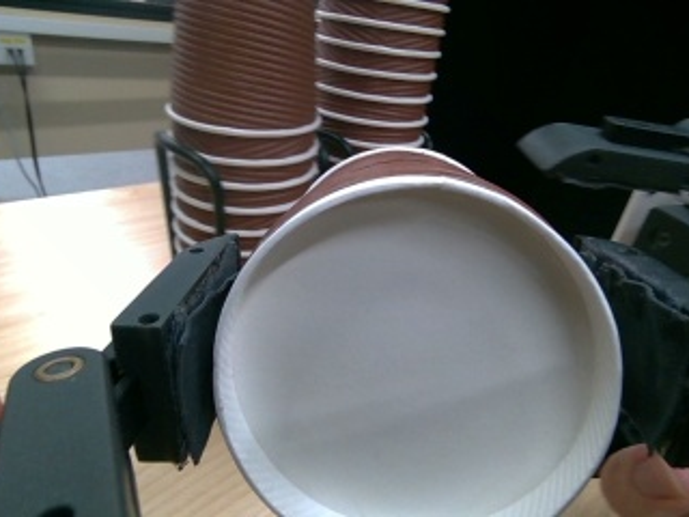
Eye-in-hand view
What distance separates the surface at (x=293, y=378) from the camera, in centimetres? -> 8.1 centimetres
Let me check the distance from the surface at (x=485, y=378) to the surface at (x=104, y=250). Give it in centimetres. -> 39.0 centimetres
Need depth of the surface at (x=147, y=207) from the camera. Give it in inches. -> 18.9 inches
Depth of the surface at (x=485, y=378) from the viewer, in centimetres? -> 7.9 centimetres
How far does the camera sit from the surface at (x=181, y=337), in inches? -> 2.9 inches
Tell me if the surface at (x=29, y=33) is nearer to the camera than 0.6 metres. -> no
